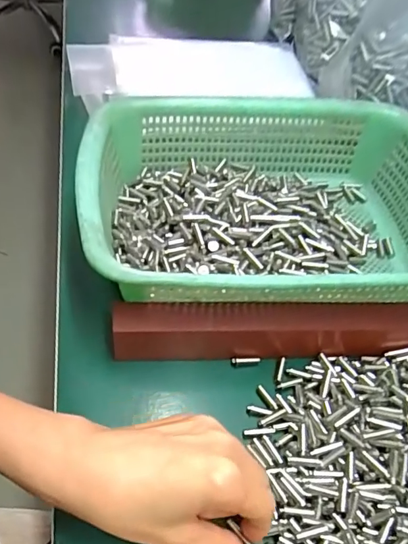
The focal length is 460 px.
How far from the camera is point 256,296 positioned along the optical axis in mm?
330

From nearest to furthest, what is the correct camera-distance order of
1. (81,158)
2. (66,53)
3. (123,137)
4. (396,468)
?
(396,468) → (81,158) → (123,137) → (66,53)

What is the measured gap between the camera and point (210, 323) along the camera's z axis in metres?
0.313

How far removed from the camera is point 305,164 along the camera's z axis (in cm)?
48.3

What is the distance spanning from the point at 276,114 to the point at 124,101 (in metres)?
0.137

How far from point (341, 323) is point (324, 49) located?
1.423ft

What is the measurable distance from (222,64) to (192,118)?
0.681 feet

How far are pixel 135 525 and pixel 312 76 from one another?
0.605 meters

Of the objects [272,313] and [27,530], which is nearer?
[272,313]

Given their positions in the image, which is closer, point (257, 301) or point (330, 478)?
point (330, 478)

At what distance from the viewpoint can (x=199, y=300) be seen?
326 millimetres

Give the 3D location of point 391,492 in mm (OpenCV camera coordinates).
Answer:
(115, 136, 264)

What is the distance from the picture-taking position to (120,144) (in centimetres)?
44.5

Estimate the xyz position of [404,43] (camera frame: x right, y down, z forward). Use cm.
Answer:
(21.1, -23.3, 54.7)

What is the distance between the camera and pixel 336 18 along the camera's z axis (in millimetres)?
616

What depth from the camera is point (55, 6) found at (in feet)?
7.762

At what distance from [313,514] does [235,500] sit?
0.273 ft

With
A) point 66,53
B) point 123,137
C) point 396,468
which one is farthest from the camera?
point 66,53

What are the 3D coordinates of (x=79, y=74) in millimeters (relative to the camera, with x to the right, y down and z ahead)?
(-150, -228, 589)

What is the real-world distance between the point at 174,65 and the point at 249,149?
0.202 metres

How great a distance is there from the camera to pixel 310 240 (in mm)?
384

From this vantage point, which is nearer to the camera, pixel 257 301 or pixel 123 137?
pixel 257 301

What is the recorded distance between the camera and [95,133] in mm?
390
